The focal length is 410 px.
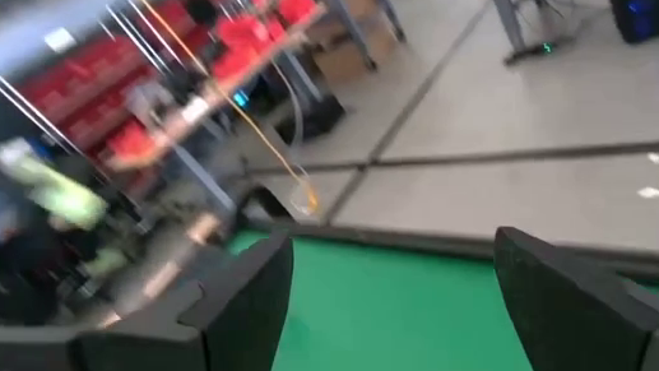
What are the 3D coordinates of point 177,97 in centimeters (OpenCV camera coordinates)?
(-84.8, -49.6, 233.9)

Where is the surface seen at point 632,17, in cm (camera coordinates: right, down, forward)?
(132.6, -73.4, 168.3)

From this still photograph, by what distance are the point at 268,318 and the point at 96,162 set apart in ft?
11.73

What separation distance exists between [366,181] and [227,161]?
1677mm

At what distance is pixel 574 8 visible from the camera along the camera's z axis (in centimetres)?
225.7

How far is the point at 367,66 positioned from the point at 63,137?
7.701 ft

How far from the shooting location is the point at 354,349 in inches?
15.56

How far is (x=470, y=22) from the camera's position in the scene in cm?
297.0

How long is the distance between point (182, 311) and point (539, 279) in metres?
0.07

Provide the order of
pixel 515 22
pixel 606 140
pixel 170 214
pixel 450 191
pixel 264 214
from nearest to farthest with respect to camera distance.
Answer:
pixel 264 214
pixel 606 140
pixel 450 191
pixel 515 22
pixel 170 214

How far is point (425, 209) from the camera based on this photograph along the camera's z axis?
5.625 feet

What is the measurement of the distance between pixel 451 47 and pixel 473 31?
19.9cm

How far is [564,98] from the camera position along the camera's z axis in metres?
1.74

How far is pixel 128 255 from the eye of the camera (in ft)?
9.83

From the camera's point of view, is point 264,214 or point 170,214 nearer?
point 264,214

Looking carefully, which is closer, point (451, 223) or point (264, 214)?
point (264, 214)

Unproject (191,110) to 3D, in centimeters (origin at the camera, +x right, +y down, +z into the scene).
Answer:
(-75.4, -41.6, 229.4)

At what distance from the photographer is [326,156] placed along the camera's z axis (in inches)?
102.05

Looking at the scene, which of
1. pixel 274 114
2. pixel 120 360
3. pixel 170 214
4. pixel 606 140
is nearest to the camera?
pixel 120 360

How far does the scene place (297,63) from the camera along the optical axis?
9.285ft

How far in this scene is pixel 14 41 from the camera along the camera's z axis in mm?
3288

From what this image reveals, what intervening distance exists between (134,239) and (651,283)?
327.8 centimetres

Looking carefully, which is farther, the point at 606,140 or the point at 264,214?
the point at 606,140
